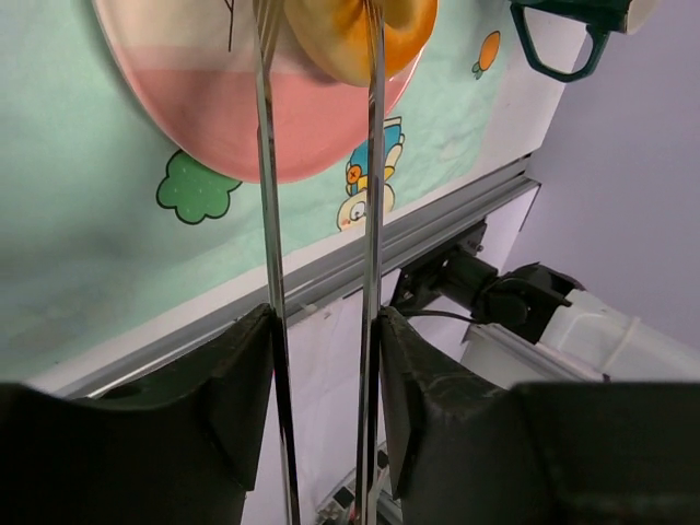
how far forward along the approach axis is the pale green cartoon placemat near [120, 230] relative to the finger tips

6 centimetres ahead.

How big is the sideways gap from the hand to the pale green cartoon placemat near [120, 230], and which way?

10 centimetres to the left, roughly.

